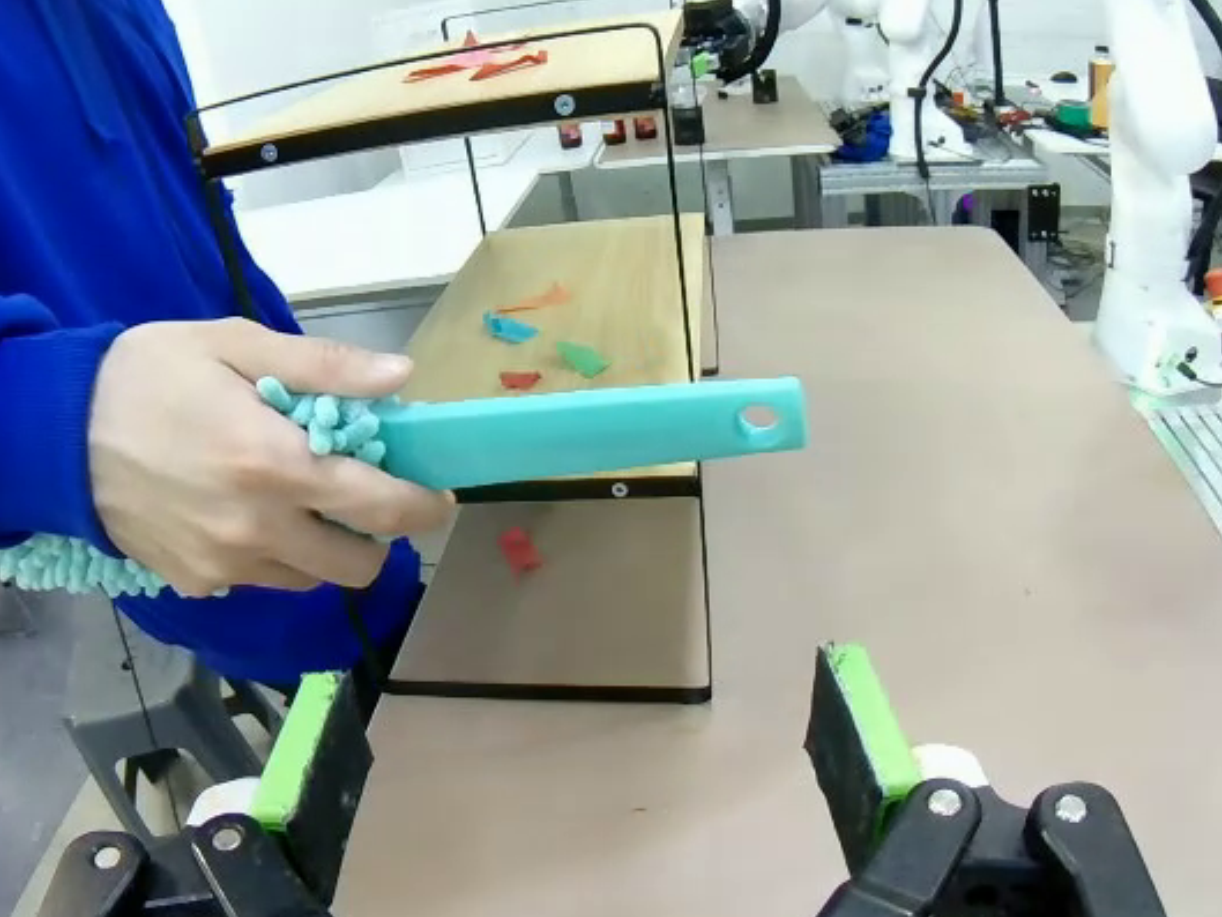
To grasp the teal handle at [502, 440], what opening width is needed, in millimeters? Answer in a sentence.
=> To grasp the teal handle at [502, 440], the gripper must open about 25 millimeters.
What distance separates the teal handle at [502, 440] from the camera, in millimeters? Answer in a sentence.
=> Seen from the camera, the teal handle at [502, 440] lies at a depth of 255 millimeters.
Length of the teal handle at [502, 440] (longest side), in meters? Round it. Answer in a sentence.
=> Along its longest axis, the teal handle at [502, 440] measures 0.13 meters.
